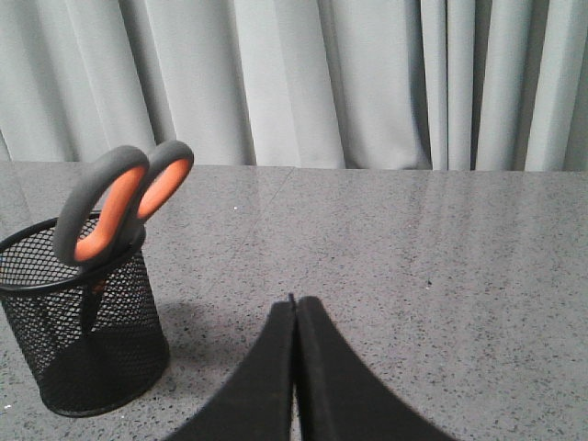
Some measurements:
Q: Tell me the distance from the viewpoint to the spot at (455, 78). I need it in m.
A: Somewhere near 0.540 meters.
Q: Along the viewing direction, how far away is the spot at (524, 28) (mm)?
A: 511 millimeters or so.
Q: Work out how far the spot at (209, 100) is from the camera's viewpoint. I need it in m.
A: 0.633 meters, roughly.
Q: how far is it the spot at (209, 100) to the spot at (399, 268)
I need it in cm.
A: It's about 38.3 centimeters.
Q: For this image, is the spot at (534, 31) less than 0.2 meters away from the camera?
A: No
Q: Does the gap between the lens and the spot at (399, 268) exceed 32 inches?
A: No
